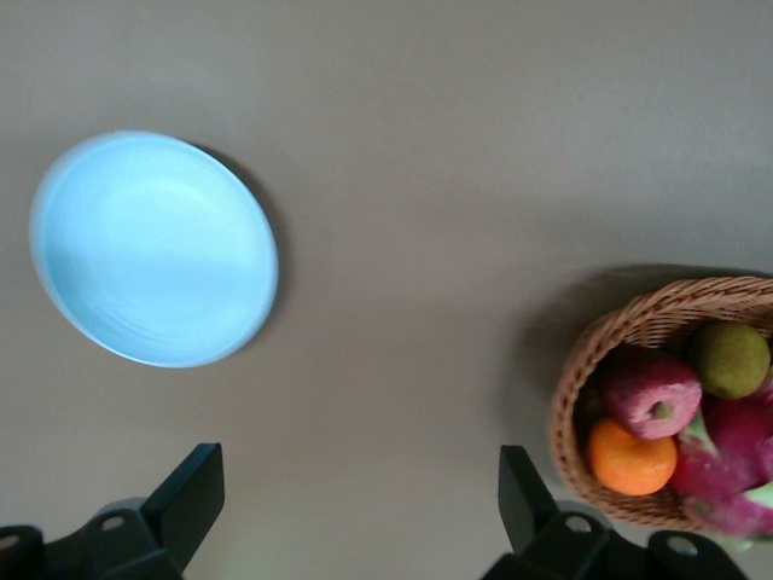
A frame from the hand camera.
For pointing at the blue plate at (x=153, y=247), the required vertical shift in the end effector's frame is up.
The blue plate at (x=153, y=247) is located 33 cm from the end effector's fingertips.
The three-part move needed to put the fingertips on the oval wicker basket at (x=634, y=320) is 20 cm to the right, 2 cm up and 21 cm forward.
